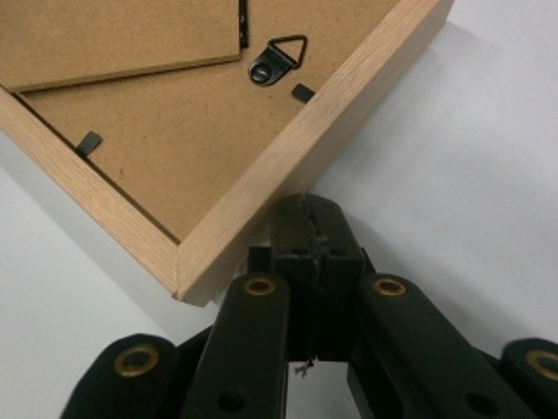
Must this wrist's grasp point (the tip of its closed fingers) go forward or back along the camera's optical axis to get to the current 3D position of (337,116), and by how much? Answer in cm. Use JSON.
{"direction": "back", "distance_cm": 2.5}

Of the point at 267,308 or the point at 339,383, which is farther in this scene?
the point at 339,383

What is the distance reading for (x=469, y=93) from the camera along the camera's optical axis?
0.13 metres

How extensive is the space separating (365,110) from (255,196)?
5.4cm

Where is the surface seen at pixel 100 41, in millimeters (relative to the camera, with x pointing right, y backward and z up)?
(-55, -113, 52)

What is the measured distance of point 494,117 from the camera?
0.411ft

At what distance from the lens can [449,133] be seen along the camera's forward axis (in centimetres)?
12.5

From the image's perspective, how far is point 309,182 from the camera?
0.11 meters

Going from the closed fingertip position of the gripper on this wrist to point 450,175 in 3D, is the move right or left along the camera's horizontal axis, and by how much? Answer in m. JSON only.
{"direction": "right", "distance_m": 0.049}

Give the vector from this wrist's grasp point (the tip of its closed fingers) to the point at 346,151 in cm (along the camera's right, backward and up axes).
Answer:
(1.7, -1.3, 2.6)

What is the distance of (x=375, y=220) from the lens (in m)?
0.12

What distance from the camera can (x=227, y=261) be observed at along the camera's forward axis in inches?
3.36

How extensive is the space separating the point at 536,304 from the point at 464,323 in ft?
0.07

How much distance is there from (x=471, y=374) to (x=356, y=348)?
0.03m

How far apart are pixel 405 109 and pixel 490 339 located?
75 millimetres

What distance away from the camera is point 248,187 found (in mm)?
82

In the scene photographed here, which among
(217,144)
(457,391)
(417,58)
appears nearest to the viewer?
(457,391)

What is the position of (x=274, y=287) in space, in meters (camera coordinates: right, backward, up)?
(-0.001, -0.066, -0.014)

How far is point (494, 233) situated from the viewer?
0.374ft

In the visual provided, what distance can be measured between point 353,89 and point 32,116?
0.09 meters

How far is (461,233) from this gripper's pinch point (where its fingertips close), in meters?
0.05

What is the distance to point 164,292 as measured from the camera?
0.12m

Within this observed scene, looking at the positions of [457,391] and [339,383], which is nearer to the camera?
[457,391]

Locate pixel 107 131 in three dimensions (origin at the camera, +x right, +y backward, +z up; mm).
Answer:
(-44, -95, 20)

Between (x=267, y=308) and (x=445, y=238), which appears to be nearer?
(x=267, y=308)

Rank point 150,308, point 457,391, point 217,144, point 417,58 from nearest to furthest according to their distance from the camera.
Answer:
1. point 457,391
2. point 217,144
3. point 150,308
4. point 417,58

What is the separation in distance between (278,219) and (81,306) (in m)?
0.08
